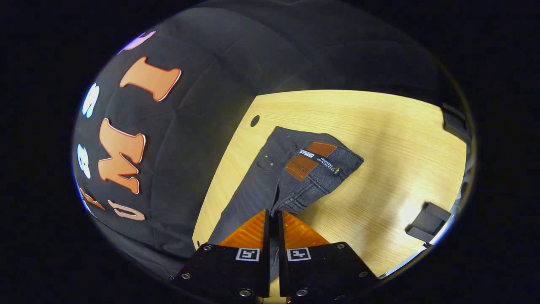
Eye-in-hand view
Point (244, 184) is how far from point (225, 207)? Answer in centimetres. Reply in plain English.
About 15.3 cm.
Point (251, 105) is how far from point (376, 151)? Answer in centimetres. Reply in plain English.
About 60.4 cm.
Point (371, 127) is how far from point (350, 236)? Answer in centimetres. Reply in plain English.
About 20.2 cm.
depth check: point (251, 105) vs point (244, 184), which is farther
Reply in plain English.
Point (251, 105) sits farther back.
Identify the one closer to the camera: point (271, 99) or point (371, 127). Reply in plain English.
The nearer one is point (371, 127).
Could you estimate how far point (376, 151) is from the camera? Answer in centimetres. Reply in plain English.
16.2 cm.
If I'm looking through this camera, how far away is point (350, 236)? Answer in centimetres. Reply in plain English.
Roughly 14.0 cm from the viewpoint.
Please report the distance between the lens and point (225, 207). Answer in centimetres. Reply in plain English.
Point (225, 207) sits about 44.1 cm away.
